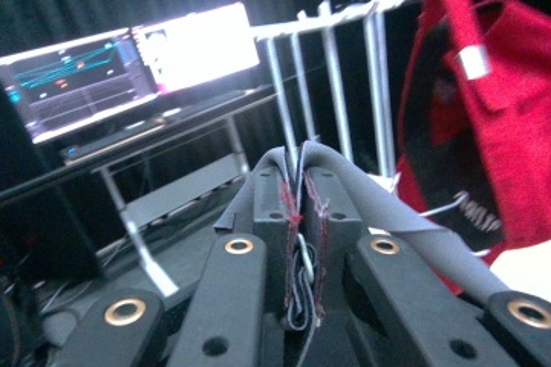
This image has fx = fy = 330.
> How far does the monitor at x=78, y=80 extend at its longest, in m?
roughly 0.580 m
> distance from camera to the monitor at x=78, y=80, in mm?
roughly 1488 mm
